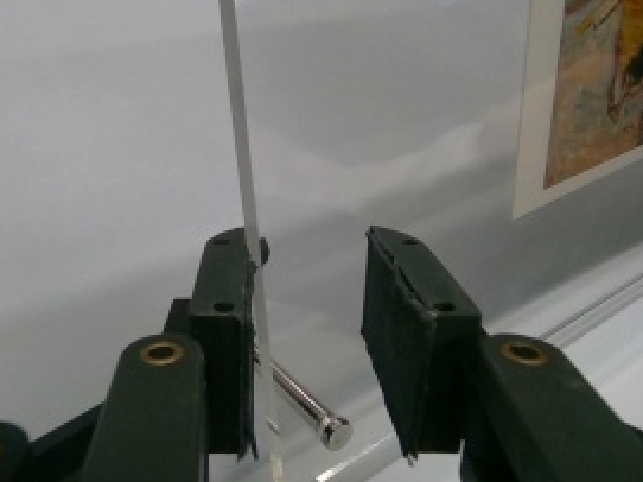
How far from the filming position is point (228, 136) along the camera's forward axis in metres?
0.226

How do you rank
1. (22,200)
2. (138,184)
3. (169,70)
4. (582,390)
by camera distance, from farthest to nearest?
(169,70), (138,184), (22,200), (582,390)

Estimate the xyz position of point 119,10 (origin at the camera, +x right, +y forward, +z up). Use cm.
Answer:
(-11.1, 27.0, 12.7)

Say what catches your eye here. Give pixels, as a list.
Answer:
- sheet [371,100]
- metal pin [300,395]

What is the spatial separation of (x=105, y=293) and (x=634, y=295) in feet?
0.697

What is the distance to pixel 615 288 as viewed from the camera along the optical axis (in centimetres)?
23.4

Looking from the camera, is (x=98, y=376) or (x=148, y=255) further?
(x=148, y=255)

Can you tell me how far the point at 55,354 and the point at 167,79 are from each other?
0.490ft

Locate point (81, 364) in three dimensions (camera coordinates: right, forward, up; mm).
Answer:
(-70, 143, -36)

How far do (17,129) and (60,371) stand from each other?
0.363 ft

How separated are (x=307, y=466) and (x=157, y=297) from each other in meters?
0.070

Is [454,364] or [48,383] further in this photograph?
[48,383]

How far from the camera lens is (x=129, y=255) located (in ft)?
0.564

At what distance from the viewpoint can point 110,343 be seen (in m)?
0.150

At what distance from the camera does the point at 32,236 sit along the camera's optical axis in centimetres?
16.5

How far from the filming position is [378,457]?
15.6 cm

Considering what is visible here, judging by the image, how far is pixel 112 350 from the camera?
14.9 centimetres

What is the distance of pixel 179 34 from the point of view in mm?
269
